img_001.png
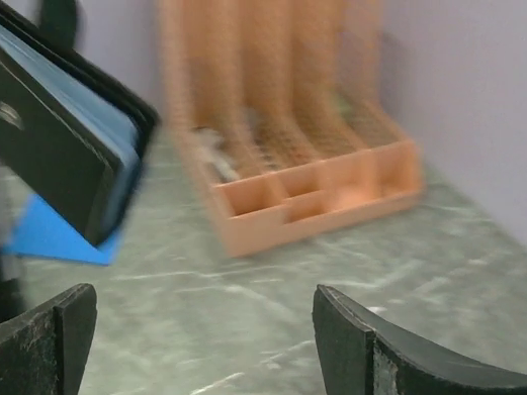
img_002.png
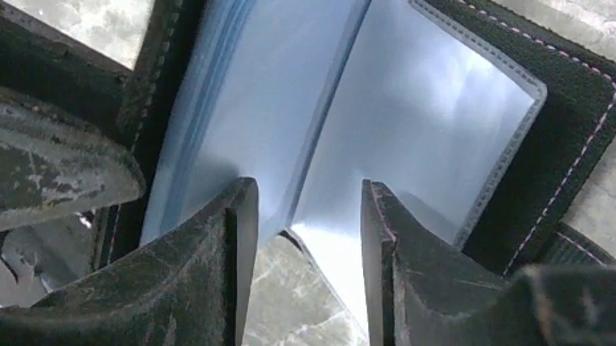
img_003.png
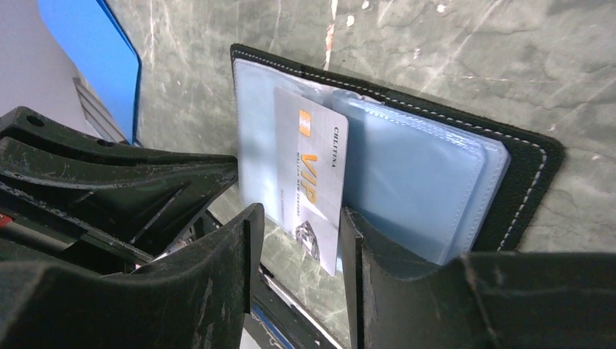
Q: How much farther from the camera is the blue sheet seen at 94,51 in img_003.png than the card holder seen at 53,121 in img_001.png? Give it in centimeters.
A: 18.5
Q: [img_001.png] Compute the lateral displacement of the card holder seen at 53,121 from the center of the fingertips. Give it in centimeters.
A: left by 5.7
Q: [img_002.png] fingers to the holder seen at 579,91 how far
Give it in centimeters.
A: 7.0
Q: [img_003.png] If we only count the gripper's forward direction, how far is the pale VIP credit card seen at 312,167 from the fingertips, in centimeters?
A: 1.7
